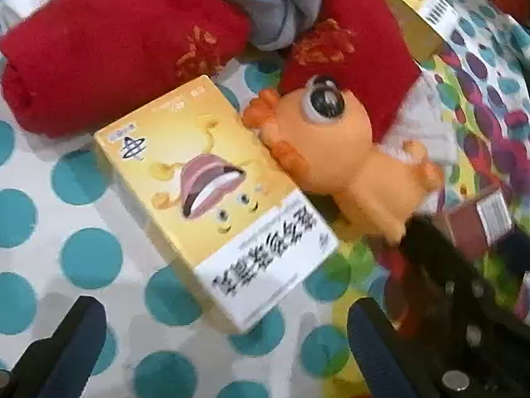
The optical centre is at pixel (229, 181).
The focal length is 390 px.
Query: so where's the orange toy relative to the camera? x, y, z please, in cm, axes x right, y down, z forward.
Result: (4.4, -1.4, 13.7)
